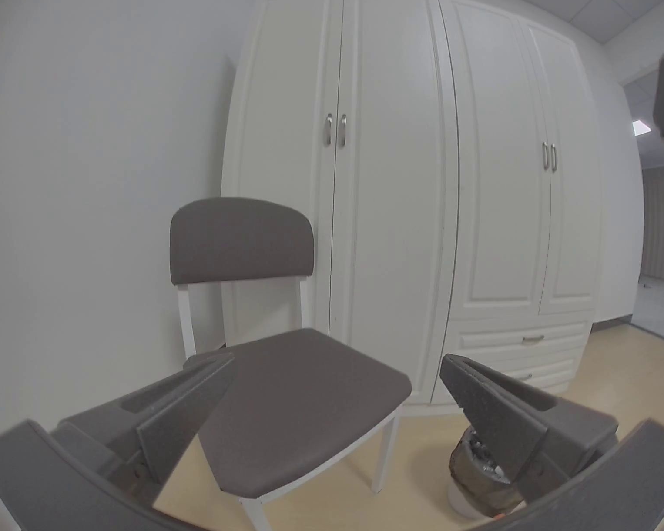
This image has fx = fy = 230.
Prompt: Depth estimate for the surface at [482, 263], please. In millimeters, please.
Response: Close to 661 millimetres.

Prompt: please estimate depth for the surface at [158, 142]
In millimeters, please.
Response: That's 587 millimetres.

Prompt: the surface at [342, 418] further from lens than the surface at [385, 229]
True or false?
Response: false

